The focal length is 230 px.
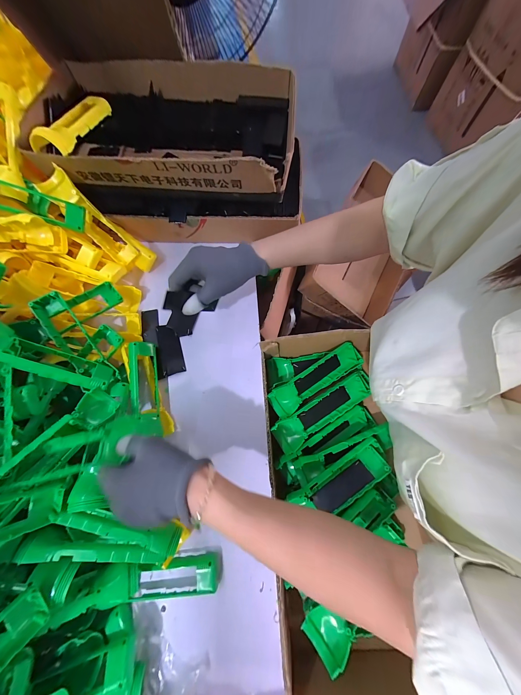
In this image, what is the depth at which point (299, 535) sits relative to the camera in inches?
8.71

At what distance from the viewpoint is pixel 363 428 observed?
14.88 inches

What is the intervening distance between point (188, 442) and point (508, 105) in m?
1.712

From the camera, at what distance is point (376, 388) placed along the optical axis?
0.276 meters

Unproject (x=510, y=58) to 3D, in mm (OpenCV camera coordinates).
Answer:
(967, -1119, 896)

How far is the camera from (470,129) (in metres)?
1.092

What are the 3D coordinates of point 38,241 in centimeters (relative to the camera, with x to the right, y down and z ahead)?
(-34.9, -16.6, 36.4)

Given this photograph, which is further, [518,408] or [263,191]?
[263,191]

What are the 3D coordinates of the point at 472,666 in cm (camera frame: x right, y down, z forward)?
(12.4, 18.6, 13.5)

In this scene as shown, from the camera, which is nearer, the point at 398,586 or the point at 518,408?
the point at 518,408

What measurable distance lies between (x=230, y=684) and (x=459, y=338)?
1.611 feet

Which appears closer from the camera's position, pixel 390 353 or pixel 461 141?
pixel 390 353

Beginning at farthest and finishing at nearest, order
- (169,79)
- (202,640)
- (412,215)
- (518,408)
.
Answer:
(169,79)
(202,640)
(412,215)
(518,408)

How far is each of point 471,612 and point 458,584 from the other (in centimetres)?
1.4

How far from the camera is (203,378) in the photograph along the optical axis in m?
0.401

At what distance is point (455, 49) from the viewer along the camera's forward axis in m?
1.145

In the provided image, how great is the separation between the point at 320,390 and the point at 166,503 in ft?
0.847

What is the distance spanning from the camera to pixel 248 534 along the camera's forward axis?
21.7cm

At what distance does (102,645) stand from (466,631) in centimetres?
40.2

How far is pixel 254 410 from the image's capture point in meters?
0.388

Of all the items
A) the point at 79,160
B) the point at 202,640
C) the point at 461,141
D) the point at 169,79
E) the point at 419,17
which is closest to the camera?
the point at 202,640

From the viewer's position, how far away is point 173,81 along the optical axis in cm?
39.1

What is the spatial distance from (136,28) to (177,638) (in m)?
0.876
